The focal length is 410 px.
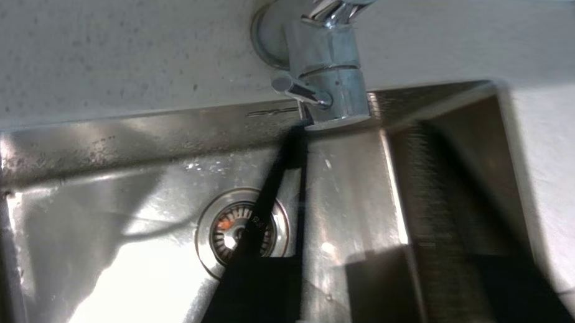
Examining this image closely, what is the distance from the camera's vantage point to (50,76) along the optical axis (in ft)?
0.93

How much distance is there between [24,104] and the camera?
27.7 cm

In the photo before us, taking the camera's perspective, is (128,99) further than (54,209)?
No

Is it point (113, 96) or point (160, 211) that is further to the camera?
point (160, 211)

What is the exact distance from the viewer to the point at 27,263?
446mm

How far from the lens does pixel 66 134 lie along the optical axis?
0.31m

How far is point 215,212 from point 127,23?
10.50 inches

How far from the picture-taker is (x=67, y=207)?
462 millimetres

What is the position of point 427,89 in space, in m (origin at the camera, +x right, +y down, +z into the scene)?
(0.151, -0.079, 0.423)

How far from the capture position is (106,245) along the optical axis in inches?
18.54

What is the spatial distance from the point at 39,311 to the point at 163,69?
30.6cm

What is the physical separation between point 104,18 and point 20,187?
24.2 cm

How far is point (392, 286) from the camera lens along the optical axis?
0.56 meters

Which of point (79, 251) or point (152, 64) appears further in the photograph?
point (79, 251)

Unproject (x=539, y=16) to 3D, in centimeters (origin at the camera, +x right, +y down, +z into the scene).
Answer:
(33.0, -19.1, 49.3)

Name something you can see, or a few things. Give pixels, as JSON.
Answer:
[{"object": "thin side lever", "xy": [299, 90]}]

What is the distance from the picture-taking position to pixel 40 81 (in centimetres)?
28.2

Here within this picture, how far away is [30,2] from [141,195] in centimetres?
25.3
